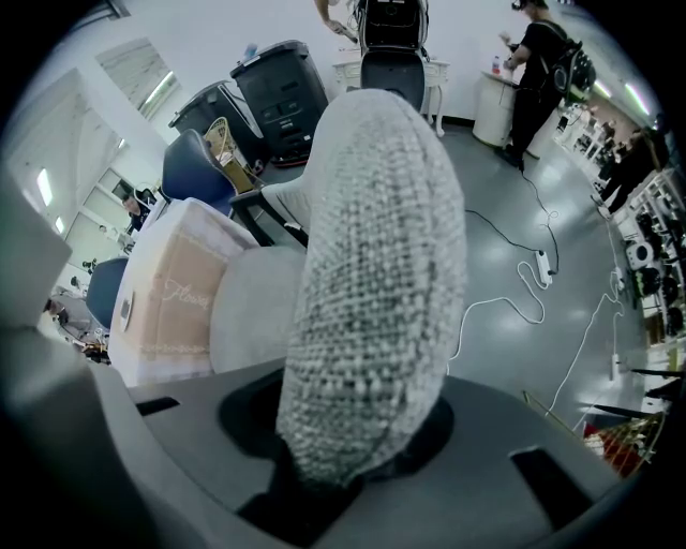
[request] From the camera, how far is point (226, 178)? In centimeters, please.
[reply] Roughly 61.0 centimeters.
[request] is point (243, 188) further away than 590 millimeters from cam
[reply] Yes.
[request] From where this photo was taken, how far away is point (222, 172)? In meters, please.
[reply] Roughly 0.566 meters.
